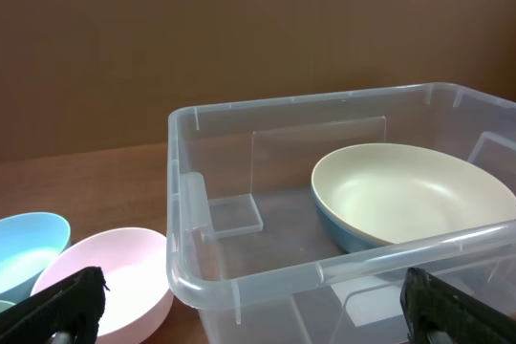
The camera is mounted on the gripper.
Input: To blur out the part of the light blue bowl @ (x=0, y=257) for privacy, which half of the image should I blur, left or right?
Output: left
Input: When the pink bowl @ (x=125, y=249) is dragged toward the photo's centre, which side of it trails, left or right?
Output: left
